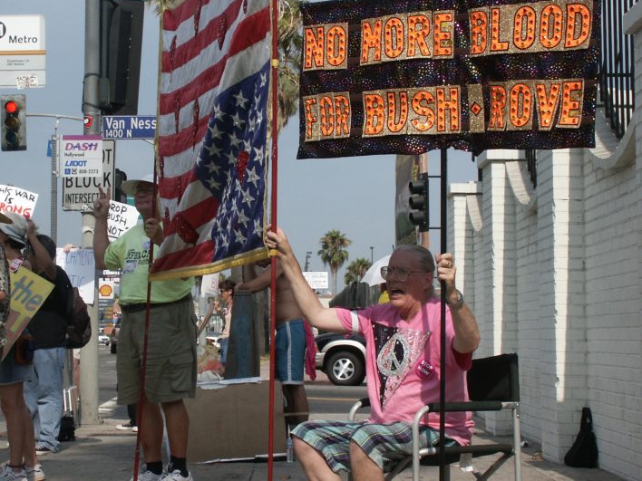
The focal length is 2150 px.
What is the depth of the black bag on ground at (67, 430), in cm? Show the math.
Opposite edges: (66, 415), (66, 442)
Actual size ≈ 24.8 cm
Size in pixels = 442 - 415 = 27 px
Distance = focal length × actual size / size in pixels = 2150 × 24.8 / 27 = 1974.8 cm
